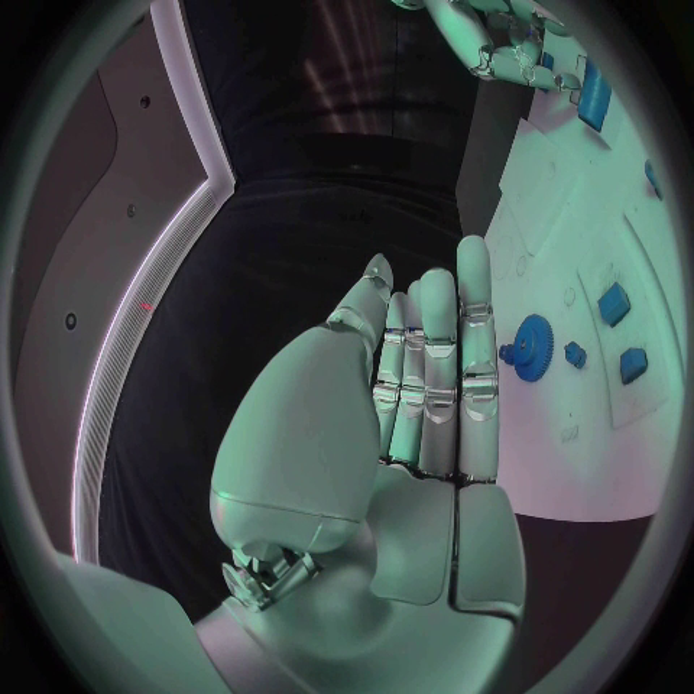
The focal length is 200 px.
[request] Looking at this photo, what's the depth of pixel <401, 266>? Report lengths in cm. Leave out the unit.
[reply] 85.6
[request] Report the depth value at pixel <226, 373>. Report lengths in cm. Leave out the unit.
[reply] 72.7
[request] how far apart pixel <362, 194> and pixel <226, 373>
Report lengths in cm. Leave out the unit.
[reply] 110.2
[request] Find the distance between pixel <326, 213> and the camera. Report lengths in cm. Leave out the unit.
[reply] 103.4
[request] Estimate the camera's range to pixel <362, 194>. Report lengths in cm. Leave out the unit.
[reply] 108.5
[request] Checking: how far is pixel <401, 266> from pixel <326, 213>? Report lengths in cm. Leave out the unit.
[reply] 52.8
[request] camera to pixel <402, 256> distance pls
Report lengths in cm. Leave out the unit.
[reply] 87.8
